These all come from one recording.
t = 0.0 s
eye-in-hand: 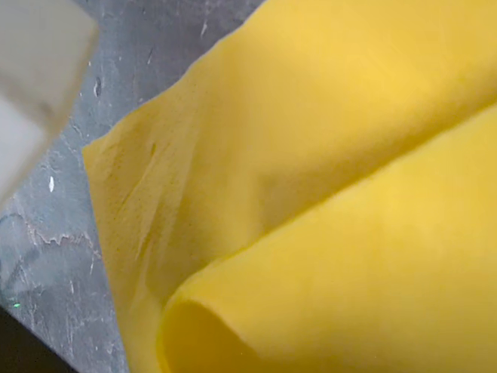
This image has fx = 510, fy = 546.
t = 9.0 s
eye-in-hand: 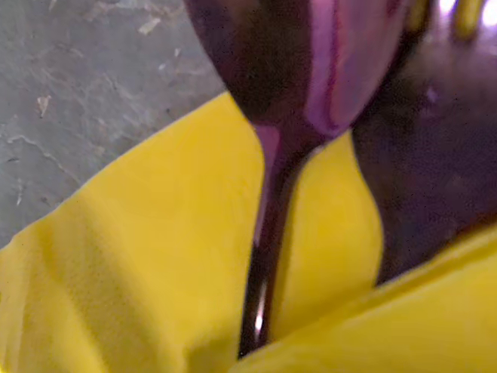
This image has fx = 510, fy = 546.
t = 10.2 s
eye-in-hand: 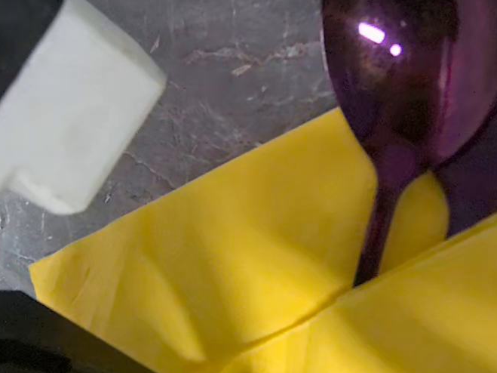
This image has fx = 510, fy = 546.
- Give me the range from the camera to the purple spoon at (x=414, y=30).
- Around 100 mm
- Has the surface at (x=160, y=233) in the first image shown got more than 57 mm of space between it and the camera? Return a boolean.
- True
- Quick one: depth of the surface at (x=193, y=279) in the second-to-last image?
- Around 95 mm
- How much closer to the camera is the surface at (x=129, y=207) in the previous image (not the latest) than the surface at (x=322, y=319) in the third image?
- 29 mm
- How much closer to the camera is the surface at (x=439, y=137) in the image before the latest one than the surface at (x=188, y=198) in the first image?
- 56 mm
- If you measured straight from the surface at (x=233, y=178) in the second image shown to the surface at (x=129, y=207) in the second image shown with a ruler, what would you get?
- Around 28 mm
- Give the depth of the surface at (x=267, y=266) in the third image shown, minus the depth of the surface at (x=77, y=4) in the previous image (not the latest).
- 33 mm
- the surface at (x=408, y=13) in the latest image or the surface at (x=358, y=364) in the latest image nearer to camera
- The surface at (x=408, y=13) in the latest image
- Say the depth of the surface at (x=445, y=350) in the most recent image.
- Around 115 mm
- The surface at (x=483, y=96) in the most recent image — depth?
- Around 101 mm
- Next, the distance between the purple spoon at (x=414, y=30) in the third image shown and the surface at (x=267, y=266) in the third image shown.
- Around 69 mm
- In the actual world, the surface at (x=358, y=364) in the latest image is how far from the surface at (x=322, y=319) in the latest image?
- Around 12 mm
